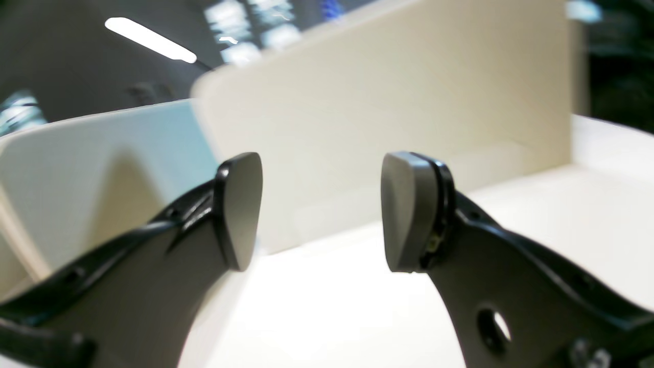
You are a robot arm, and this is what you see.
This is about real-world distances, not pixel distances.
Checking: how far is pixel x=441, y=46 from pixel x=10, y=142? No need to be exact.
744mm

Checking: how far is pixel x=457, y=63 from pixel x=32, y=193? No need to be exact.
775mm

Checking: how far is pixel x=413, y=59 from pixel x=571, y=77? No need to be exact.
374mm

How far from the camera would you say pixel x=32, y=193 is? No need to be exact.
382mm

